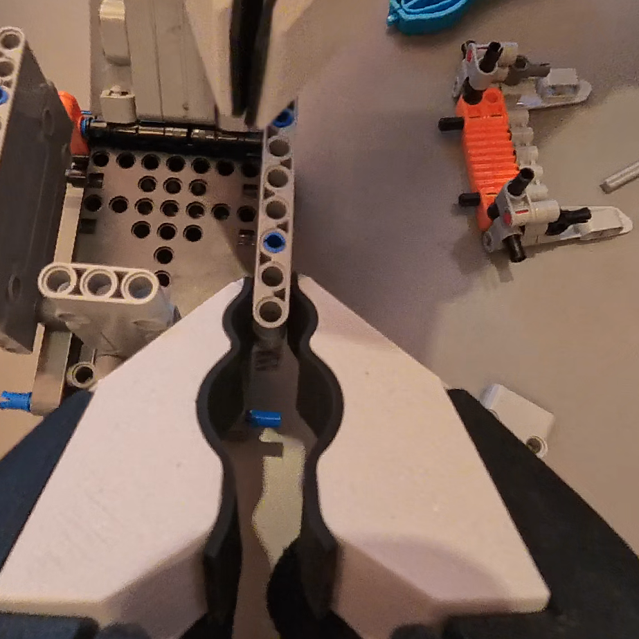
does the camera sit more than 4.2 inches from the grey table near <420, 279>
(Y/N)
Y
does the camera sit more than 3 inches from the spot at pixel <226, 606>
(Y/N)
Y
does the camera sit more than 4 inches from the spot at pixel <335, 154>
(Y/N)
Y
does the camera sit more than 3 inches from the spot at pixel <176, 269>
(Y/N)
Y
does the camera sit more than 21 inches from the spot at pixel <426, 10>
(Y/N)
N
